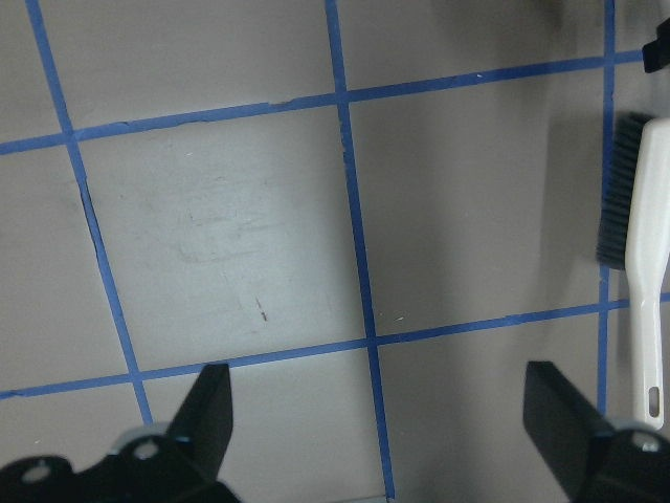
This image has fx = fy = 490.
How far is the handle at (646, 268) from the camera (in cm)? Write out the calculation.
Real size ≈ 25.8 cm
Opposite edges: (642, 420), (651, 120)
Size in the image = √((651 - 642)² + (420 - 120)²) = 300 px
Depth = focal length × real size / size in the image = 490 × 25.8 / 300 = 42.1 cm
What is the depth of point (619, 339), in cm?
51.1
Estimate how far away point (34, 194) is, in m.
0.43
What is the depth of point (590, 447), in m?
0.11
